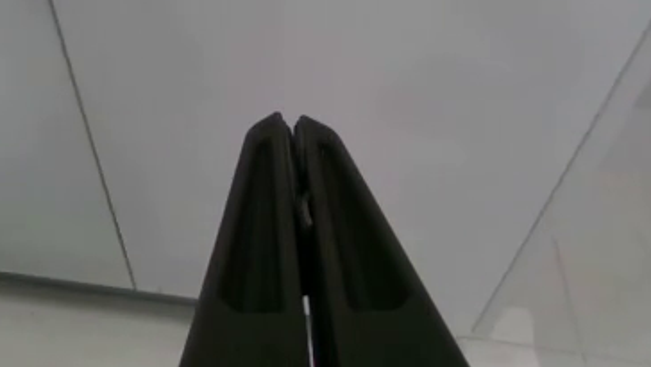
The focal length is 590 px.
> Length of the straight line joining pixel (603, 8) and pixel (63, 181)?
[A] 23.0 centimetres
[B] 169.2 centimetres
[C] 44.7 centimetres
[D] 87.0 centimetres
C
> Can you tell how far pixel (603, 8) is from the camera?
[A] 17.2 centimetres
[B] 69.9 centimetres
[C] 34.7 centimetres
C
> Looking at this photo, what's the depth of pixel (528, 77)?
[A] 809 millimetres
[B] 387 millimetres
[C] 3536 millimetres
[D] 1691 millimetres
B
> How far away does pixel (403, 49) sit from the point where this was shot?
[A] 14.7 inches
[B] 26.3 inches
A
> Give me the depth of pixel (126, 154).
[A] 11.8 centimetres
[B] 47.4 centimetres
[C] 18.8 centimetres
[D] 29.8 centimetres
B
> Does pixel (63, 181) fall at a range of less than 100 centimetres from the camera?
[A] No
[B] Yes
B
